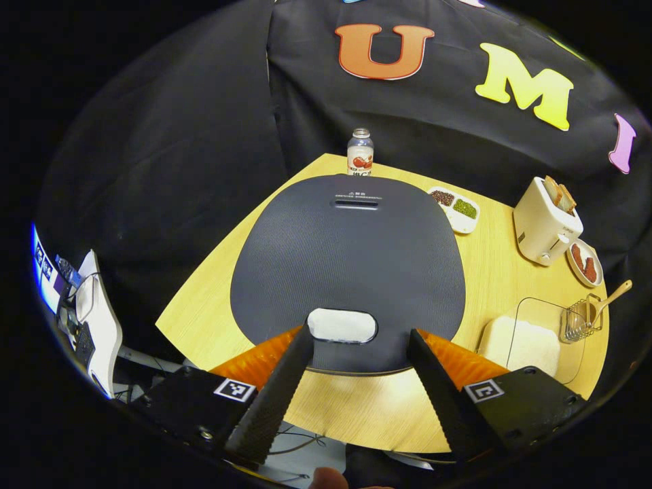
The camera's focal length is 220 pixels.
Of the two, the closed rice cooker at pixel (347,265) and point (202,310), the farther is point (202,310).
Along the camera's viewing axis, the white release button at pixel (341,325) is 5.8 inches out.
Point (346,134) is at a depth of 25.9 inches.
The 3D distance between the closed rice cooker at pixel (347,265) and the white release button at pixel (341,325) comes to 2.2 inches.
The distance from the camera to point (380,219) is 8.0 inches.
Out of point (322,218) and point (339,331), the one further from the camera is point (322,218).
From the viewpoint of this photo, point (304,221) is 8.4 inches away.
